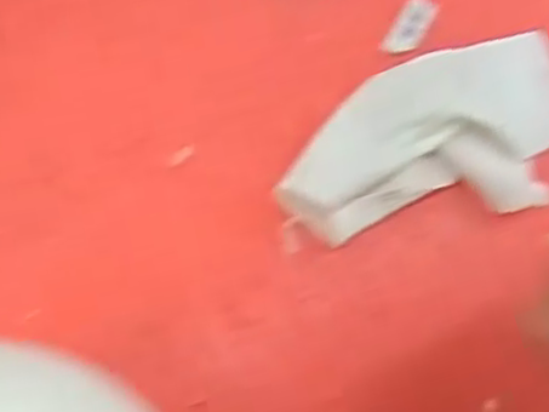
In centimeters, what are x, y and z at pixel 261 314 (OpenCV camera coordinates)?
(-0.3, 2.8, 21.7)

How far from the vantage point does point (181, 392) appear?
0.21 meters

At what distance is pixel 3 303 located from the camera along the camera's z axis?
21.1cm

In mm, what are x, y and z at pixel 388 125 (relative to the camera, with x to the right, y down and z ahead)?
(29, -20, 221)

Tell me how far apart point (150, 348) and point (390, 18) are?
0.11 meters

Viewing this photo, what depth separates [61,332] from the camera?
0.21 metres

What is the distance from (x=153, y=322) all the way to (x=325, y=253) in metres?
0.05

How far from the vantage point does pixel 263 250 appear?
0.22 meters

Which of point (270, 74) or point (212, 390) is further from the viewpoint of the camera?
point (270, 74)

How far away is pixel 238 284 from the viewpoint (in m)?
0.22

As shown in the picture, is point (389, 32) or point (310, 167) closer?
point (310, 167)

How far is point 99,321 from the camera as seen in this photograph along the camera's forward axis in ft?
0.70

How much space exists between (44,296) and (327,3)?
0.372 feet

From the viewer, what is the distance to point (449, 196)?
0.738 feet

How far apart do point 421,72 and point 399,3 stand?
0.101ft

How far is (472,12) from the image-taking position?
0.25 m

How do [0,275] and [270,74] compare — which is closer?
[0,275]

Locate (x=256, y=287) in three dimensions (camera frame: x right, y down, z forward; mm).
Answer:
(-5, 21, 220)

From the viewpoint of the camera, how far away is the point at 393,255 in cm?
22.1
